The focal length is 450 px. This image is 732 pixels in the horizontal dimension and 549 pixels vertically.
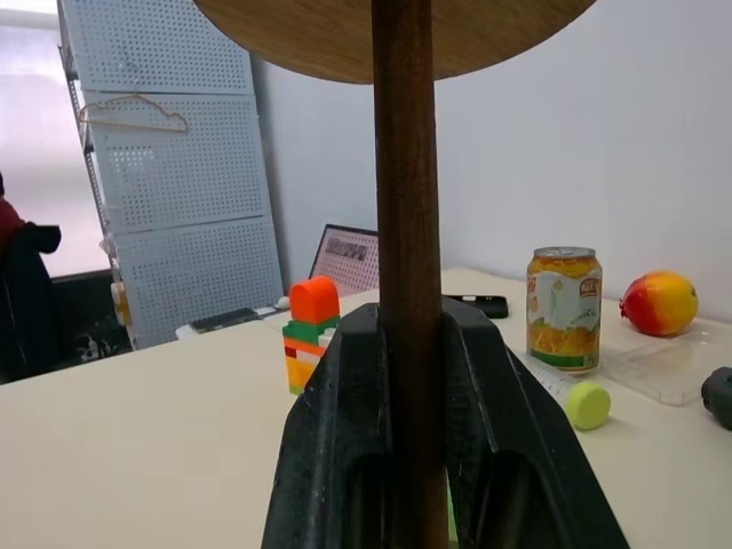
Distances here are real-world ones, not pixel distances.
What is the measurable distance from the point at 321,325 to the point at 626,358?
30.0 cm

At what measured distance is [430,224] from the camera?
0.084m

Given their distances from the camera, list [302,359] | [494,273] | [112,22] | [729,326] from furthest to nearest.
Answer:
1. [112,22]
2. [494,273]
3. [729,326]
4. [302,359]

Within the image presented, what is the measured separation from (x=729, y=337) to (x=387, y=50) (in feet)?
1.811

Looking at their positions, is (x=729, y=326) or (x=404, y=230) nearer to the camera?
(x=404, y=230)

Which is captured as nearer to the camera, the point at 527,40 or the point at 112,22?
the point at 527,40

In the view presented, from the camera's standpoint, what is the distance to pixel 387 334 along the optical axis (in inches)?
3.26

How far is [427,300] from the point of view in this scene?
0.270 ft

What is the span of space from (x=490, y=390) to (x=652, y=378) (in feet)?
1.372

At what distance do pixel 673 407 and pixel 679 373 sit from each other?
6.4cm

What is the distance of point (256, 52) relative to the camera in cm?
12.2

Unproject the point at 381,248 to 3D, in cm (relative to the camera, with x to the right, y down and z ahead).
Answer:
(0.4, -0.5, 8.6)

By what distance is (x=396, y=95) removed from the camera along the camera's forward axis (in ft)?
0.280

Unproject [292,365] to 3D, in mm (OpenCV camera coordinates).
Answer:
(-59, 80, 394)

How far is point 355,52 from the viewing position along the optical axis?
4.68 inches

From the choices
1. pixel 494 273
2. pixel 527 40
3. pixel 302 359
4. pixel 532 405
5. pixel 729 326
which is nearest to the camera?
pixel 532 405

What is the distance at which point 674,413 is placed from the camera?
1.141 feet

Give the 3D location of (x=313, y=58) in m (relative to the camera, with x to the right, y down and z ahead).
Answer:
(-0.013, -0.059, 0.123)

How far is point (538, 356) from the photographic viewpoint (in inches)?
16.37

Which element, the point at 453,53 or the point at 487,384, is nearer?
the point at 487,384

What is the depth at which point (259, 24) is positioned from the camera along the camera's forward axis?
107 millimetres

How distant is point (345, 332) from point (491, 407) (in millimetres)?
27

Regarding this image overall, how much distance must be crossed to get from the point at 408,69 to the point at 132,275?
50.63 inches
